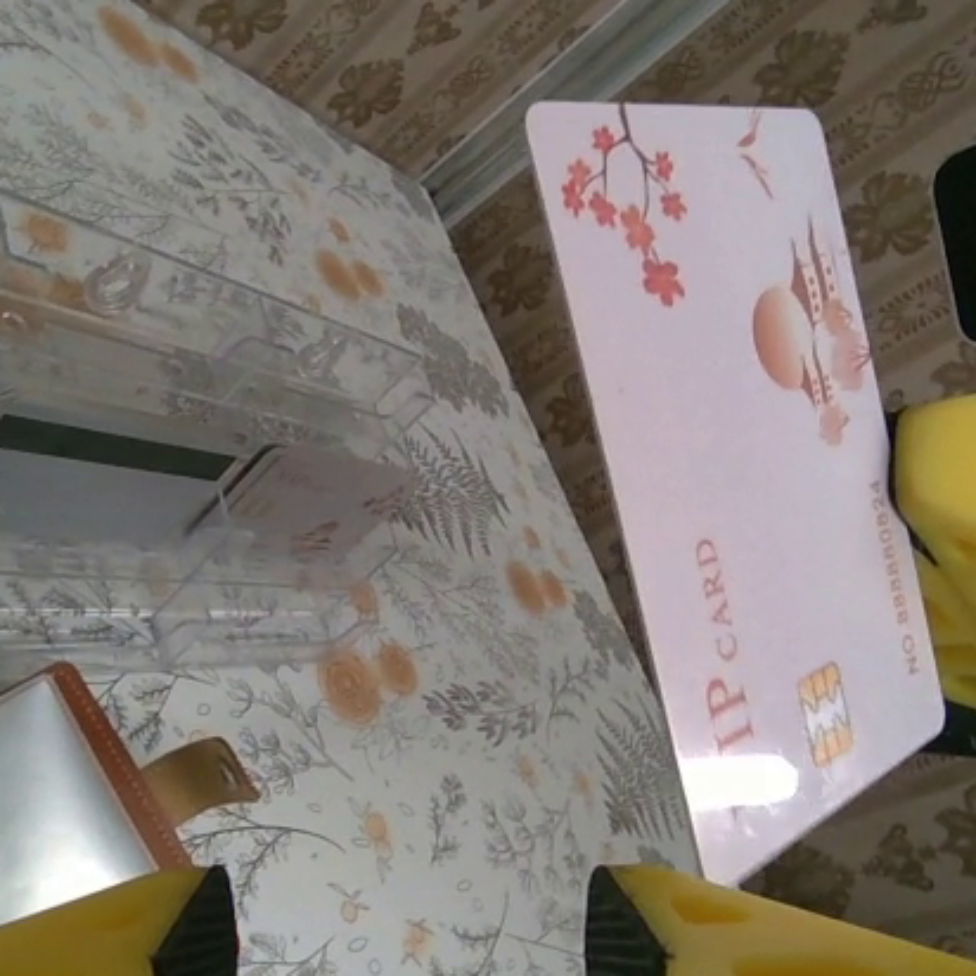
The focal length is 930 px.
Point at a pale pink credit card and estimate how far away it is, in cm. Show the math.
Position in the image: (695, 214)
Edges: (668, 106), (832, 810)
Apparent size = sqrt((832 - 668)^2 + (810 - 106)^2) = 723 px
True size ≈ 8.3 cm
Depth = focal length * true size / apparent size = 930 * 8.3 / 723 = 10.7 cm
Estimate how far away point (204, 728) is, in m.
0.344
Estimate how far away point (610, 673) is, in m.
0.650
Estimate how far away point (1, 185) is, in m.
0.389
